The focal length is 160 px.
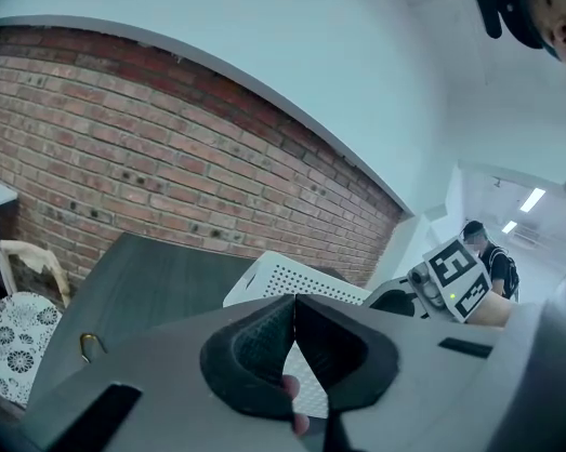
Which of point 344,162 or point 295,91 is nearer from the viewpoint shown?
point 295,91

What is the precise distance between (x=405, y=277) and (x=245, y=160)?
64.6 centimetres

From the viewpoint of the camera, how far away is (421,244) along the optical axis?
4.540 ft

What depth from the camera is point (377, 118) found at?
0.670 metres

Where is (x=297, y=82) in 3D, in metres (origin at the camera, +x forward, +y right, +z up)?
(0.462, 0.044, 0.515)

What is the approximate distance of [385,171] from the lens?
2.760 feet

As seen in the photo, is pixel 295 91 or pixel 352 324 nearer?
pixel 352 324

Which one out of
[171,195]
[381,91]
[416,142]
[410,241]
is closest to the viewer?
[171,195]

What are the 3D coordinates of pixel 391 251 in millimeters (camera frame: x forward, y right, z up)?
(1392, 1042, -261)

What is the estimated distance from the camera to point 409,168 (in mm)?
956

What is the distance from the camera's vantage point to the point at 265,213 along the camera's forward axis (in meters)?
0.757

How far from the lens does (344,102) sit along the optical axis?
0.565 meters

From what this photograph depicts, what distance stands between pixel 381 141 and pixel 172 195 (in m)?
1.042

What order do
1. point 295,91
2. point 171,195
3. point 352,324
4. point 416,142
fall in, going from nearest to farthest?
point 352,324, point 295,91, point 171,195, point 416,142

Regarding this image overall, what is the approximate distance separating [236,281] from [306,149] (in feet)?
2.156

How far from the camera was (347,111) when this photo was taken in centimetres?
59.0

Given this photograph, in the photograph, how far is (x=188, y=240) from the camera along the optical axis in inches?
25.28

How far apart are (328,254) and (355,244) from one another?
10.70 inches

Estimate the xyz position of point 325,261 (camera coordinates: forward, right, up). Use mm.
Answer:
(1075, 284, -241)

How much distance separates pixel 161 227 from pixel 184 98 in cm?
49.4

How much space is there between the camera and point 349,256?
1.186m

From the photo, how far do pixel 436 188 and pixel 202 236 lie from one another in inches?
72.89

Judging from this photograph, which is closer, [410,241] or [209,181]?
[209,181]
